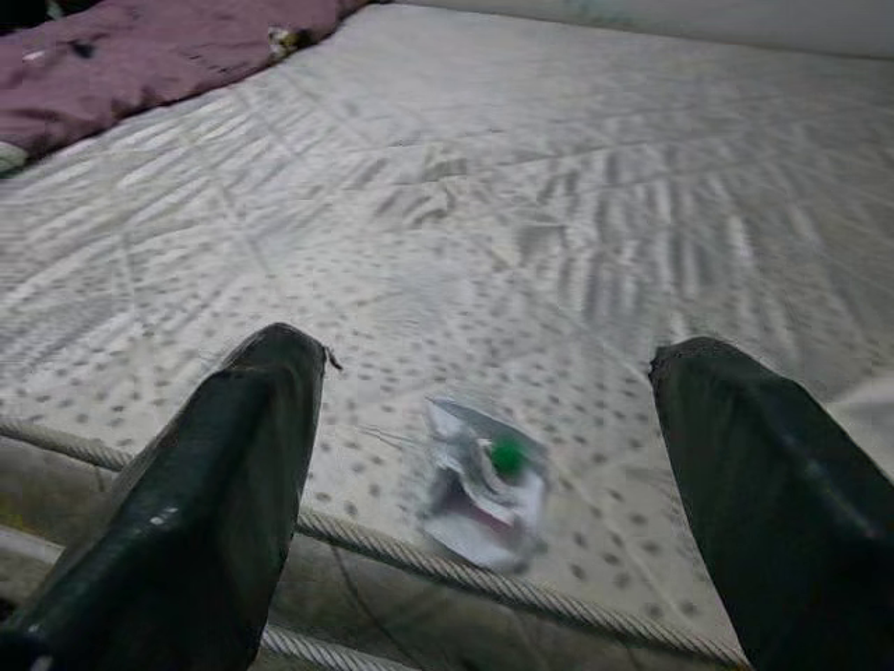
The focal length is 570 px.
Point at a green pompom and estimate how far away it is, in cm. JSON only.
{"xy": [507, 455], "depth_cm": 31.5}
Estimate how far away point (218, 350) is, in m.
0.39
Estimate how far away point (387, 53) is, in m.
0.99
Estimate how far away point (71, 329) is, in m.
0.40
